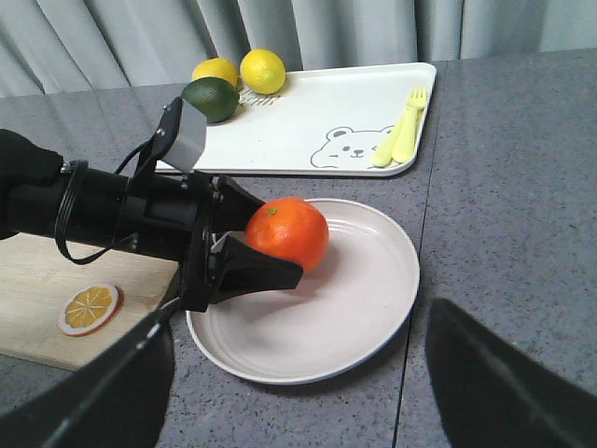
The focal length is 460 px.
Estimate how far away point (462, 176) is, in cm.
47.3
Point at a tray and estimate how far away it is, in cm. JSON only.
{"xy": [308, 126], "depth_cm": 62.1}
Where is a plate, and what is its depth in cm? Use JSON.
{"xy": [373, 309], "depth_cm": 36.5}
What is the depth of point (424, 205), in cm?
45.2
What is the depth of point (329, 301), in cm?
38.3
